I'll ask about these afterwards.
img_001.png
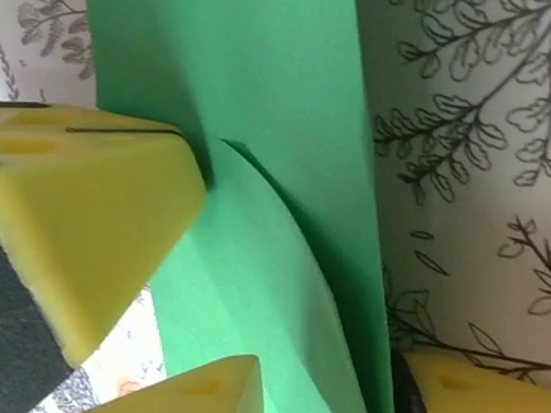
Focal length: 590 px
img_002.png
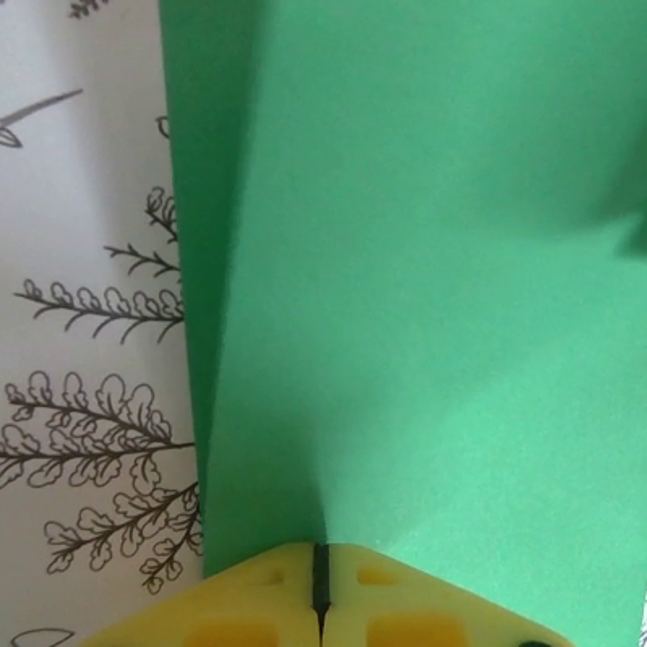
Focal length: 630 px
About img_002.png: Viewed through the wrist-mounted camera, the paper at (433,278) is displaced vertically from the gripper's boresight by 4.2cm up.
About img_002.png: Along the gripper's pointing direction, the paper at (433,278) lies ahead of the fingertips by 1.3cm.
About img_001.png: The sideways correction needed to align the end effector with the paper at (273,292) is 1.0cm left.
